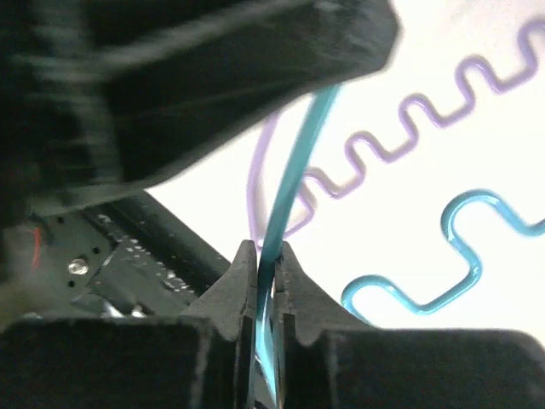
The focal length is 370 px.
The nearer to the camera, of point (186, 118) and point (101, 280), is point (186, 118).
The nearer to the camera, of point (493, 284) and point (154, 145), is point (154, 145).
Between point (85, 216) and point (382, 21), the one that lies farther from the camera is point (85, 216).
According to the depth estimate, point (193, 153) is 7 cm from the camera.
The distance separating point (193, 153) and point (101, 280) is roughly 30 cm.
